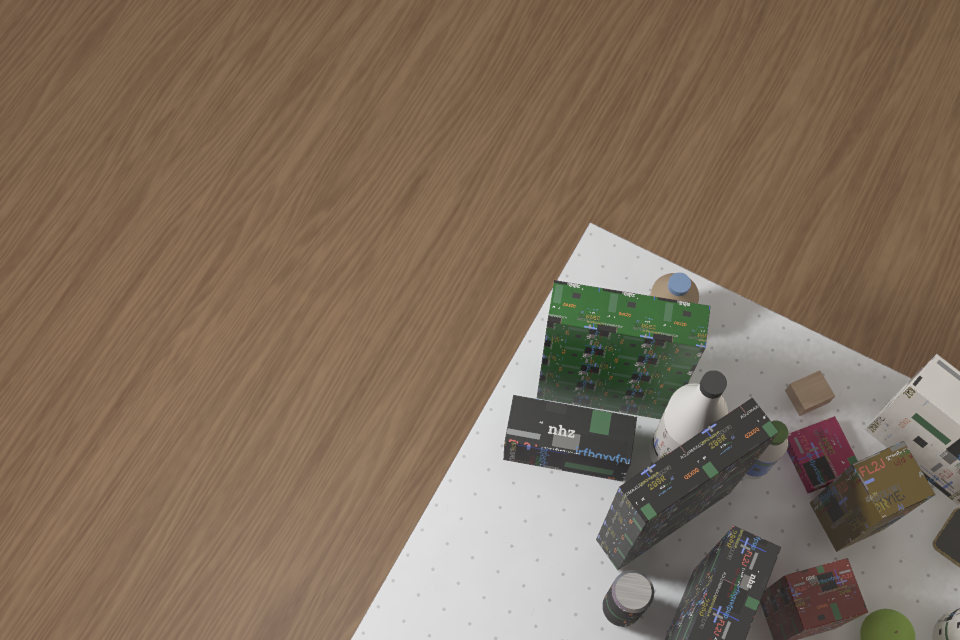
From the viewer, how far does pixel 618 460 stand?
63.57 inches

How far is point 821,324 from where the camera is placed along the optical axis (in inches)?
106.82

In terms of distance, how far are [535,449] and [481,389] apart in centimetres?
102.8

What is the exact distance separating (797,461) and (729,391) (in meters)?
0.138

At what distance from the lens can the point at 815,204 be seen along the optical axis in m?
2.824

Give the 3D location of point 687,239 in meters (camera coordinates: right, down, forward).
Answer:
(0.476, -0.185, 2.790)

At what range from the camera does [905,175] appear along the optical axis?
2852 mm

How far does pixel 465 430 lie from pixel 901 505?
1267mm

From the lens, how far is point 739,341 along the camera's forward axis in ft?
5.834

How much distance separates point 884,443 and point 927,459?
7.2 centimetres

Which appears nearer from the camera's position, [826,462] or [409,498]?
[826,462]

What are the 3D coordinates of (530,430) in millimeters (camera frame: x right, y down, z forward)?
(68, 148, 1630)

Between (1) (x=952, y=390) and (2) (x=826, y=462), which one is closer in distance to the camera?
(1) (x=952, y=390)

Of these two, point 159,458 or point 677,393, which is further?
point 159,458

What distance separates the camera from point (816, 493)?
1.695 meters

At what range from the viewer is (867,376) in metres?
1.758

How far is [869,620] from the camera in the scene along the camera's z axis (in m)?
1.586
